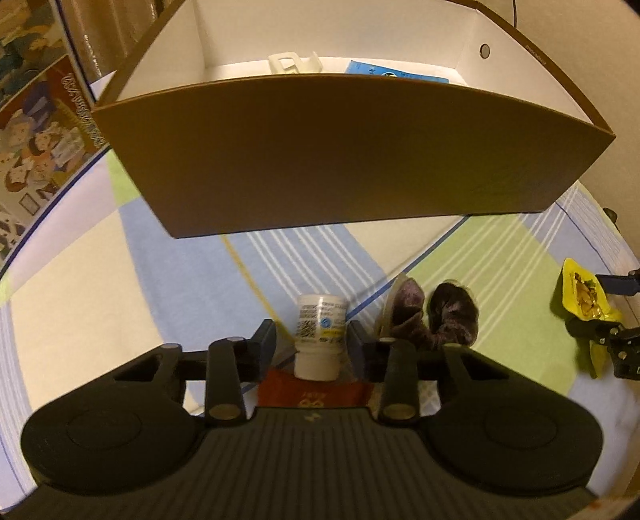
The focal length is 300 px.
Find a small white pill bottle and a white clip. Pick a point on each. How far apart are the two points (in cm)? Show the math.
Small white pill bottle: pixel (321, 318), depth ≈ 15.3 cm
White clip: pixel (312, 65), depth ≈ 26.2 cm
Offset across the image ≈ 22.8 cm
Depth offset = 26.2 - 15.3 = 10.9 cm
Distance = sqrt(offset across the image^2 + depth offset^2) = sqrt(22.8^2 + 10.9^2) = 25.3 cm
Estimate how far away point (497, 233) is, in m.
0.22
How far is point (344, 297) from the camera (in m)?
0.19
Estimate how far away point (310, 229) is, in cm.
20.5
